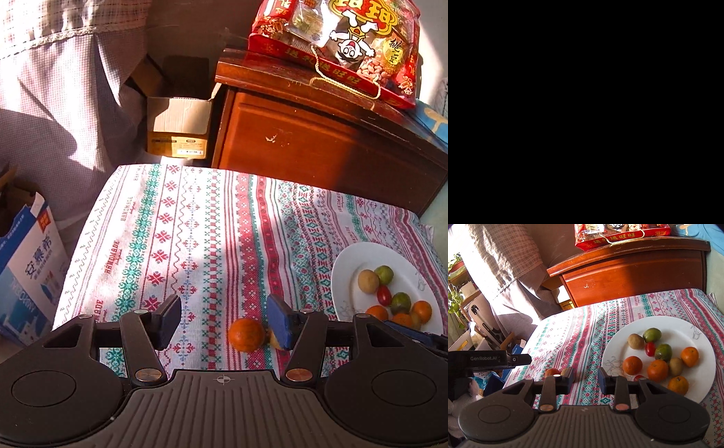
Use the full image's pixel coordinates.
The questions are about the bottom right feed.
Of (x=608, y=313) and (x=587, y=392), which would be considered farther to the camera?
(x=608, y=313)

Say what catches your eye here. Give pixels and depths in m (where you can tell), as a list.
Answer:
- plate [672, 327]: 0.212 m
- curtain [482, 258]

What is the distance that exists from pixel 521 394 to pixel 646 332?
0.21 m

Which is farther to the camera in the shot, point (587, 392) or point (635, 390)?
point (587, 392)

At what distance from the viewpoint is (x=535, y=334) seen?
0.41m

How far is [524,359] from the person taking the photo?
0.554 ft

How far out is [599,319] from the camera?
13.08 inches

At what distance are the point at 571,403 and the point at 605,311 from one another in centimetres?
25.5

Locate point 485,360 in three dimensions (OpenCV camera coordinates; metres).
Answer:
(-0.117, 0.025, 0.116)

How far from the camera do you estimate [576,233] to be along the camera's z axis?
417mm

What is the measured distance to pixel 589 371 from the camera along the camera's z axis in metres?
0.23

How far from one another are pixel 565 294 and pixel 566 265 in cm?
22.8

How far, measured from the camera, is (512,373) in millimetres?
312

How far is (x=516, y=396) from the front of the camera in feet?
0.20

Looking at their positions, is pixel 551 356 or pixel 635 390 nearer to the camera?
pixel 635 390

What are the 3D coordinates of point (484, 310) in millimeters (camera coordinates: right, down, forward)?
(-616, -185, 598)

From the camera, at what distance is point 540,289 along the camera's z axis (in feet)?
1.78

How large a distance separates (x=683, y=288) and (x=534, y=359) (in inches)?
18.52
